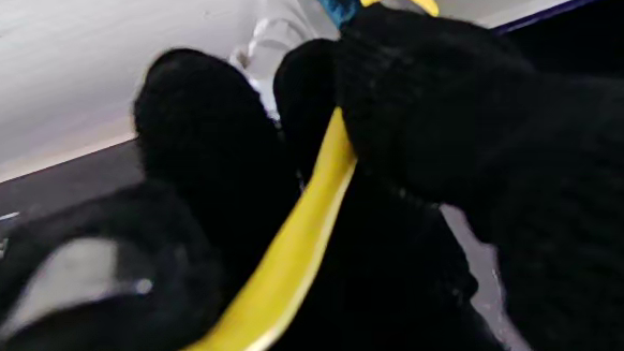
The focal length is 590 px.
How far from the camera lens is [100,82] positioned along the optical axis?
37.7 cm

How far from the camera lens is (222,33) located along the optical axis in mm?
388

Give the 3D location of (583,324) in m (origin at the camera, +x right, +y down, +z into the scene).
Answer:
(0.025, 0.014, 0.054)

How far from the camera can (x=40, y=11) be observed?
0.242 meters

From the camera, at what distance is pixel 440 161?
0.072 metres

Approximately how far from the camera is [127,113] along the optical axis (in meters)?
0.500

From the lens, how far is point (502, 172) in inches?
2.53

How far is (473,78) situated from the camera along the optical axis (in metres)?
0.073

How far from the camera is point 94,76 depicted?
362 millimetres

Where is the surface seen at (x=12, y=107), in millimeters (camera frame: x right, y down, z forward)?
(-173, -40, 353)

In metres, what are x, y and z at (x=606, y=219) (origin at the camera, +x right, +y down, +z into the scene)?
(0.028, 0.004, 0.054)

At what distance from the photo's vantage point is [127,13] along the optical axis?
285mm
